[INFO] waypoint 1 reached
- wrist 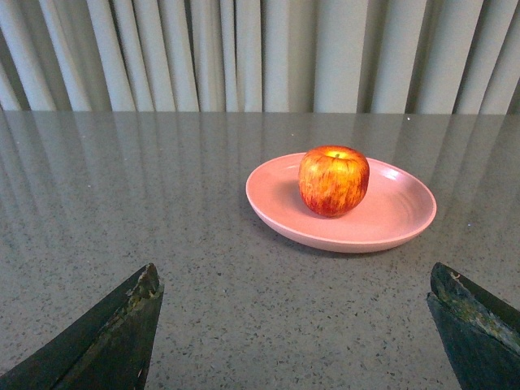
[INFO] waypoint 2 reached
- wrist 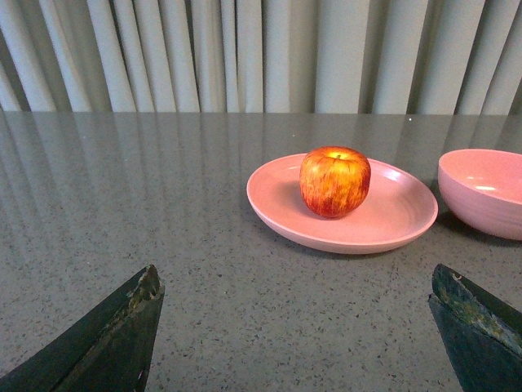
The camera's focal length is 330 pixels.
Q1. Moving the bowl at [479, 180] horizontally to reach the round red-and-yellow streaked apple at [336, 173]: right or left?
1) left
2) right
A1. 1) left

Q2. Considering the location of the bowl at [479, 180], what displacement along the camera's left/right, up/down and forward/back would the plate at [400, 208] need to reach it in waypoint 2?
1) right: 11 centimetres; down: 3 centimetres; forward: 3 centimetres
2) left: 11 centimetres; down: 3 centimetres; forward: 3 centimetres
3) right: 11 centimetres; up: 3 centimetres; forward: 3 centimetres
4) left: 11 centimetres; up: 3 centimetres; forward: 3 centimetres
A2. 3) right: 11 centimetres; up: 3 centimetres; forward: 3 centimetres

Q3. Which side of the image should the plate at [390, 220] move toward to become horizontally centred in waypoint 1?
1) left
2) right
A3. 1) left

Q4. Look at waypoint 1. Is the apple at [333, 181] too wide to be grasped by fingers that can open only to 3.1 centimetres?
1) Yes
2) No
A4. 1) Yes

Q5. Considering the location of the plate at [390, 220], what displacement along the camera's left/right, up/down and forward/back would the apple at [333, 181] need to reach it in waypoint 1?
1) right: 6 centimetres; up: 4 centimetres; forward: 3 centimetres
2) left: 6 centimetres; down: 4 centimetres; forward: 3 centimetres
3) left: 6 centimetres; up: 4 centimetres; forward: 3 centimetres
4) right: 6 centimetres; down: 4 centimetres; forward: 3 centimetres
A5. 4) right: 6 centimetres; down: 4 centimetres; forward: 3 centimetres

